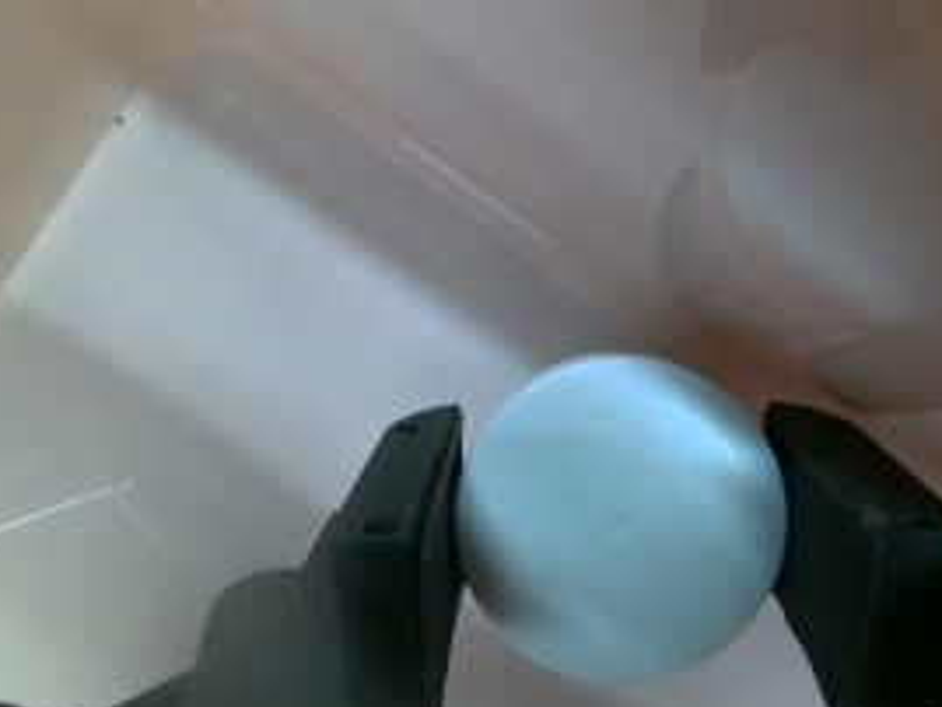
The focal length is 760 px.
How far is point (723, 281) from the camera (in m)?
0.14
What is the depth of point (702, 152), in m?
0.14
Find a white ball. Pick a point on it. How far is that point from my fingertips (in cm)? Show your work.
Where the fingertips would meet: at (605, 463), depth ≈ 11.2 cm
White ball: at (621, 484), depth ≈ 8.4 cm
Forward = object depth − fingertip depth = 8.4 − 11.2 = -2.8 cm
Right of the fingertips ≈ 0.0 cm
Down from the fingertips ≈ 0.1 cm
Straight-line distance = √(forward² + right² + down²) = √((-2.8)² + 0.0² + 0.1²) = 2.8 cm
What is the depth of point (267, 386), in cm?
14.5
